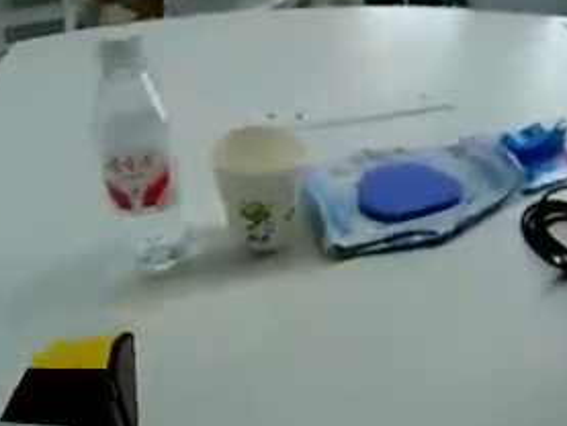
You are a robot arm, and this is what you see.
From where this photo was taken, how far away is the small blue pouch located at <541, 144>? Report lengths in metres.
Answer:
Depth: 0.432 metres.
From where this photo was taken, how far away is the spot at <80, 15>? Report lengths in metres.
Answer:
Depth: 2.061 metres.
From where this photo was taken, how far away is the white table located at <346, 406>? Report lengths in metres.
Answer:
Depth: 0.242 metres.
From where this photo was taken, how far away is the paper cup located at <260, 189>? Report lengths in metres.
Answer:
Depth: 0.301 metres.
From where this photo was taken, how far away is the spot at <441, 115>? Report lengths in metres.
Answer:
Depth: 0.541 metres.
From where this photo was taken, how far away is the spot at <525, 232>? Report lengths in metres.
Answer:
Depth: 0.352 metres.
